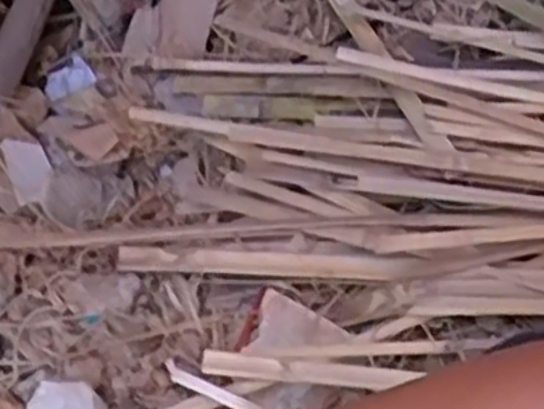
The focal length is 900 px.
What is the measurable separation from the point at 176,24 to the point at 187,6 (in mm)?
28

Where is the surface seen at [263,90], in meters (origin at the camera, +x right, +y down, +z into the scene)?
(-0.009, -0.124, 0.979)

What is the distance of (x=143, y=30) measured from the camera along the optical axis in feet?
3.48

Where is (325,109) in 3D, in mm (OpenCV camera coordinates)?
(57, -100, 945)

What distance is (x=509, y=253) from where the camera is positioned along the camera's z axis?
818 mm

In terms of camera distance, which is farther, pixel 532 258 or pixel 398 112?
pixel 398 112

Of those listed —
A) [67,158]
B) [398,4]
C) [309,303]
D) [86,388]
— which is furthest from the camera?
[398,4]

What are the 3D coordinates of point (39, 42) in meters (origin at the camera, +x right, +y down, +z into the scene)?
(-0.279, -0.195, 1.092)

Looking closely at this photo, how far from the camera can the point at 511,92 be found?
34.56 inches

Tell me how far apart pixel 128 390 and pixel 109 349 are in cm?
4.3

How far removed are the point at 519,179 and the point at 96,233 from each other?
0.41 m

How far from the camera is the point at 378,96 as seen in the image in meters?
0.92

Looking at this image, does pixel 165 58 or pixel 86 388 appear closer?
pixel 86 388

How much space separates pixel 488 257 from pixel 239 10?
0.46 meters

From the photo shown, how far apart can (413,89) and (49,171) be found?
38.5cm

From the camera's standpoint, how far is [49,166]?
3.112ft

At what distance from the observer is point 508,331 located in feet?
2.67

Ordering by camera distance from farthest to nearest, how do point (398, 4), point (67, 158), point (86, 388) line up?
point (398, 4) → point (67, 158) → point (86, 388)

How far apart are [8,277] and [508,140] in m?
0.49

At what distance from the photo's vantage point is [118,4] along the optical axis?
1112 mm

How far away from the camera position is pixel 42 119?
1006 mm

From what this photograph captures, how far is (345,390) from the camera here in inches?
31.08

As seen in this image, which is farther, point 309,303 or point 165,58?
point 165,58
